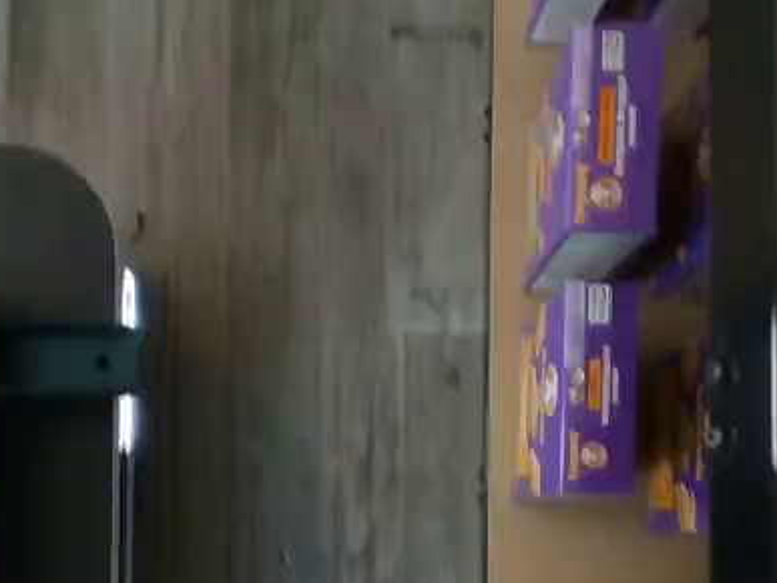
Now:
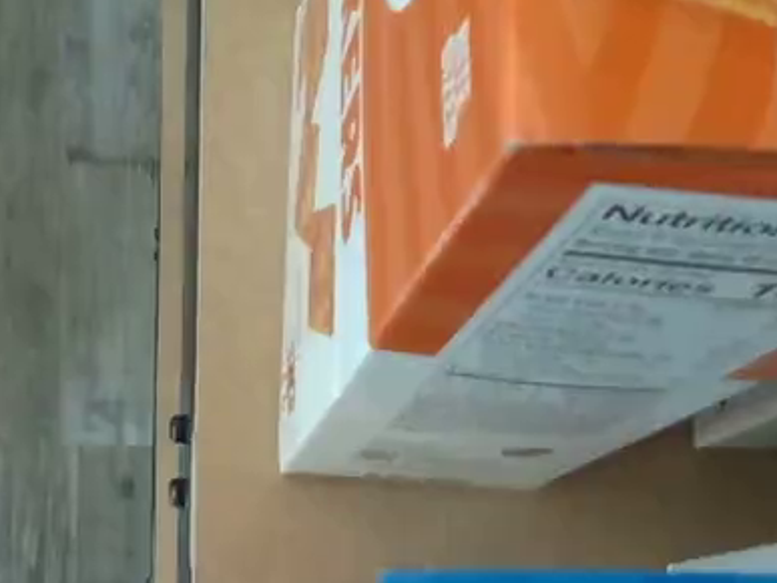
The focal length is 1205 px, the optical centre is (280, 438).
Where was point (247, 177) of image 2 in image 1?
out of view
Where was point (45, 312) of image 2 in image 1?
[370, 198]
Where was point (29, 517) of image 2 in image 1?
[358, 405]
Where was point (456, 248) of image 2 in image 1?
out of view
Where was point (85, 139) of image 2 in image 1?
[408, 13]
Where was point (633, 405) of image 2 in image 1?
out of view
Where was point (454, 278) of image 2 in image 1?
out of view
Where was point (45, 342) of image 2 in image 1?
[371, 229]
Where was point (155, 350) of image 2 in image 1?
[483, 235]
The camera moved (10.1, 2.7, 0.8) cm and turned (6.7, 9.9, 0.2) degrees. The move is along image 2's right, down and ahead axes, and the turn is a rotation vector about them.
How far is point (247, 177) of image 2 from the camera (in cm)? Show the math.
Match in image 1: out of view, so can't triangulate
Depth by eye ≈ 34.4 cm
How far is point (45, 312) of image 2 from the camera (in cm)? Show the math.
Match in image 1: (370, 198)
Lens distortion: small
With the camera's turn undone = (370, 198) rotated by (-6.7, -9.9, -0.2) degrees = (161, 342)
Shift in x = 161 − 45 = 116 px
Pixels from centre = 161 − 280 = -119 px
Depth = (focal length × move right − pixels from centre × move ahead) ÷ shift = (1205 × 10.1 − (-119) × 0.8) ÷ 116 = (12170.5 − (-95.2)) ÷ 116 = 12265.7 ÷ 116 = 105.7 cm
